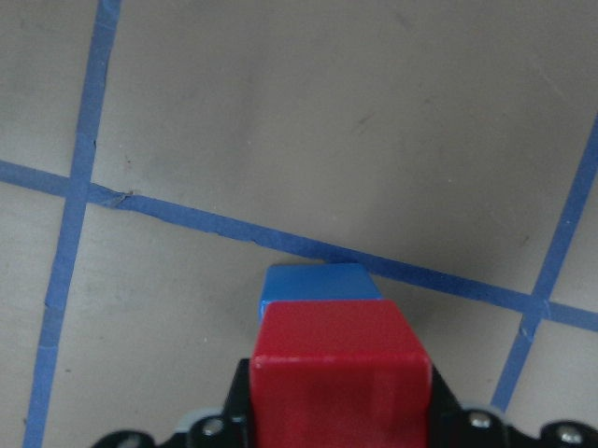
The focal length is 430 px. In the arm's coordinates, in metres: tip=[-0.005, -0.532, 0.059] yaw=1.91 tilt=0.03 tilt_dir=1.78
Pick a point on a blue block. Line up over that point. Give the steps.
Blue block: pixel (317, 283)
Going straight down, the gripper lands at: (332, 380)
Gap right in the image ≈ -0.003 m
Gap up in the image ≈ 0.028 m
Image right, in the arm's axes = (cos(yaw), sin(yaw)) = (cos(1.91), sin(1.91)) = (-0.333, 0.943)
Image up, in the arm's axes = (-sin(yaw), cos(yaw)) = (-0.943, -0.333)
Move = gap right × image right + gap up × image up = -0.003 × (-0.333, 0.943) + 0.028 × (-0.943, -0.333) = (-0.025, -0.012) m
Goal = tip + move = (-0.005, -0.532) + (-0.025, -0.012) = (-0.030, -0.544) m
Length of the move = √((-0.025)² + (-0.012)²) = 0.028 m
Lined up to begin with (within 0.02 m)? 0.028 ≥ 0.02, so no
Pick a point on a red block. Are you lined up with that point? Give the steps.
Red block: pixel (341, 374)
Going straight down, the gripper lands at: (332, 380)
Gap right in the image ≈ 0.000 m
Gap up in the image ≈ 0.017 m
Image right, in the arm's axes = (cos(yaw), sin(yaw)) = (cos(1.91), sin(1.91)) = (-0.333, 0.943)
Image up, in the arm's axes = (-sin(yaw), cos(yaw)) = (-0.943, -0.333)
Move = gap right × image right + gap up × image up = 0.000 × (-0.333, 0.943) + 0.017 × (-0.943, -0.333) = (-0.016, -0.006) m
Goal = tip + move = (-0.005, -0.532) + (-0.016, -0.006) = (-0.021, -0.538) m
Length of the move = √((-0.016)² + (-0.006)²) = 0.017 m
Lined up (within 0.02 m)? 0.017 < 0.02, so yes
